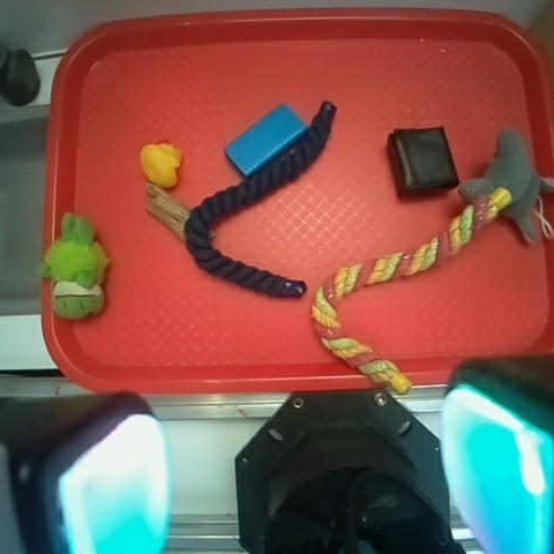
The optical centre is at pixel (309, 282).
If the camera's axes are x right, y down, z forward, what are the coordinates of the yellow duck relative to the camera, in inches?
(-4.6, -4.0, 11.9)

